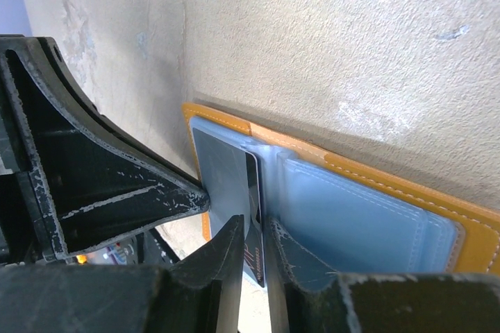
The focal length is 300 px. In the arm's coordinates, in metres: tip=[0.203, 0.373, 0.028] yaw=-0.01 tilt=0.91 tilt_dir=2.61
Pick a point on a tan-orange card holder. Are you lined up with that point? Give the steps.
Tan-orange card holder: at (485, 244)
Where the gripper would land if it went straight down: (256, 221)
Gap right in the picture: about 0.087 m
Gap up in the picture: about 0.032 m, after correcting for the viewing angle (in raw pixels, the point is below the landing spot)
Picture right, in the arm's axes = (cos(yaw), sin(yaw)) = (cos(-0.01), sin(-0.01)) = (1.000, -0.010)
Picture up, in the arm's axes = (-sin(yaw), cos(yaw)) = (0.010, 1.000)
Move = gap right * picture right + gap up * picture up = 0.087 * (1.000, -0.010) + 0.032 * (0.010, 1.000) = (0.087, 0.031) m
Target = tip + move = (0.203, 0.373) + (0.087, 0.031) = (0.290, 0.404) m
Length of the move = sqrt(0.087^2 + 0.031^2) = 0.092 m
Lined up (within 0.02 m)? 0.092 >= 0.02, so no
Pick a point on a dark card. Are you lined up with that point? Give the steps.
Dark card: at (255, 208)
Where the gripper would land if it went straight down: (256, 221)
Gap right in the picture: about -0.001 m
Gap up in the picture: about 0.007 m
Picture right, in the arm's axes = (cos(yaw), sin(yaw)) = (cos(-0.01), sin(-0.01)) = (1.000, -0.010)
Picture up, in the arm's axes = (-sin(yaw), cos(yaw)) = (0.010, 1.000)
Move = gap right * picture right + gap up * picture up = -0.001 * (1.000, -0.010) + 0.007 * (0.010, 1.000) = (-0.001, 0.007) m
Target = tip + move = (0.203, 0.373) + (-0.001, 0.007) = (0.202, 0.380) m
Length of the move = sqrt((-0.001)^2 + 0.007^2) = 0.007 m
Lined up (within 0.02 m)? 0.007 < 0.02, so yes
